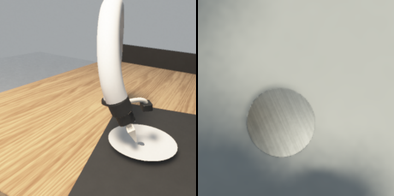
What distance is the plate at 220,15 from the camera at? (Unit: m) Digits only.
0.123

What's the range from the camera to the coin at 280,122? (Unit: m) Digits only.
0.122

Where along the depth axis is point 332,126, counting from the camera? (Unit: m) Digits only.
0.127

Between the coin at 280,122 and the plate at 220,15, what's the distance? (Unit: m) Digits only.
0.045

